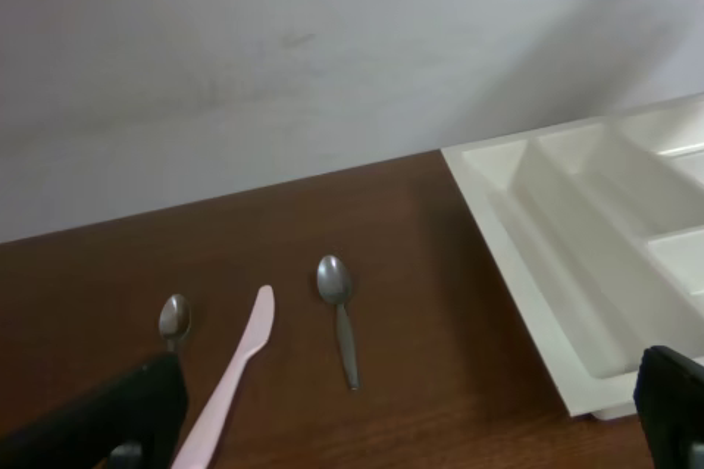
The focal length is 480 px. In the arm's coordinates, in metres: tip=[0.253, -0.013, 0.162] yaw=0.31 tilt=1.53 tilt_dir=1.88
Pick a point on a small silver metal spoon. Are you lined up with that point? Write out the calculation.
Small silver metal spoon: pixel (175, 312)
Spot straight below the gripper: below the image
Error right in the image: about -0.229 m
Error up in the image: about 0.239 m
Image right, in the arm's axes = (cos(yaw), sin(yaw)) = (cos(0.31), sin(0.31)) = (0.952, 0.305)
Image up, in the arm's axes = (-sin(yaw), cos(yaw)) = (-0.305, 0.952)
Move = error right * image right + error up * image up = -0.229 * (0.952, 0.305) + 0.239 * (-0.305, 0.952) = (-0.291, 0.158) m
Target = tip + move = (0.253, -0.013) + (-0.291, 0.158) = (-0.038, 0.145) m
Distance to move = sqrt((-0.291)^2 + 0.158^2) = 0.331 m
Lined up (within 0.02 m)? 0.331 >= 0.02, so no
